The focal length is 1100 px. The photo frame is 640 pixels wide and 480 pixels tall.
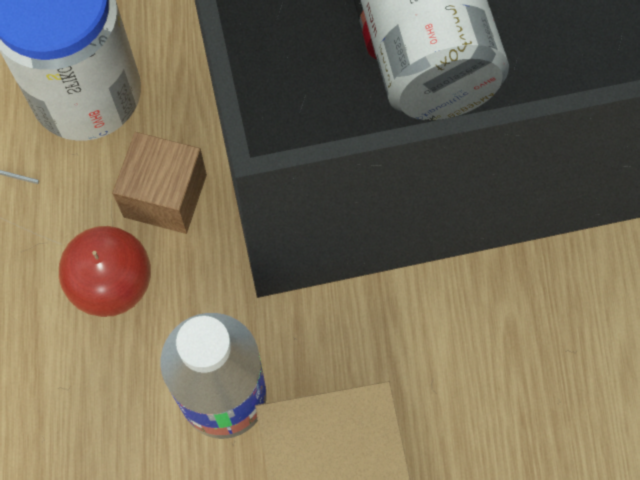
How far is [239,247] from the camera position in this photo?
0.803 metres

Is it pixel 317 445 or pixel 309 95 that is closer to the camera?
pixel 317 445

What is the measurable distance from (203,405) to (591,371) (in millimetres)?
286

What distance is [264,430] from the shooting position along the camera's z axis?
70.4cm

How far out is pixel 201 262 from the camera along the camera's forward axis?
0.799 metres

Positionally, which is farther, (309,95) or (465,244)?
(309,95)

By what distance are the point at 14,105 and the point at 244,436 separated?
0.312 meters

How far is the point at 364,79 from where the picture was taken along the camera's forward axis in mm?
847

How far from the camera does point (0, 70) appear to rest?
0.852m

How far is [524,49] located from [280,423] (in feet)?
1.174

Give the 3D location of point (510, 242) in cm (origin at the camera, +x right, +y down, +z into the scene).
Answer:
(13.9, 0.2, 79.8)

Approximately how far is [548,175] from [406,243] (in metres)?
0.113

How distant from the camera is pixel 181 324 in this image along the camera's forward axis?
26.47 inches

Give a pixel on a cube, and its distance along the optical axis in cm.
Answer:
[160, 182], 76.7 cm

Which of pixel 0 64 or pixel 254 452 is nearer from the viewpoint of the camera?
pixel 254 452

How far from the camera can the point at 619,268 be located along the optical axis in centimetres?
79.8

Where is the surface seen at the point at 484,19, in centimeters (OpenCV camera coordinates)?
(10.5, -14.1, 70.0)

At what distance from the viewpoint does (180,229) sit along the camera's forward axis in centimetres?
79.9
